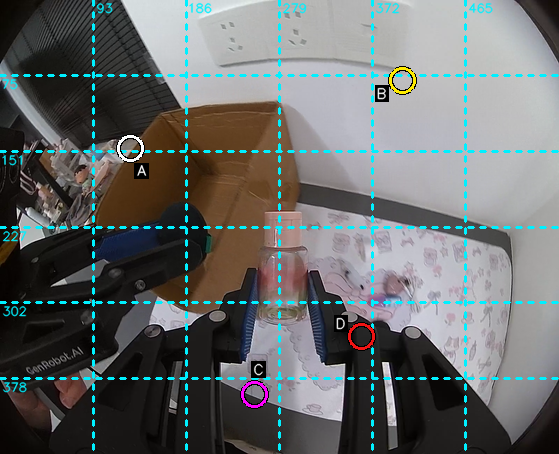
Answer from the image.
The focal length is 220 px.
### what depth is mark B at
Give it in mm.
About 190 mm

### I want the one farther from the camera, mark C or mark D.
Mark C

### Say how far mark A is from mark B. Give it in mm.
About 795 mm

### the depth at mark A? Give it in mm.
About 601 mm

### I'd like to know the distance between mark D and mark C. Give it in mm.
About 374 mm

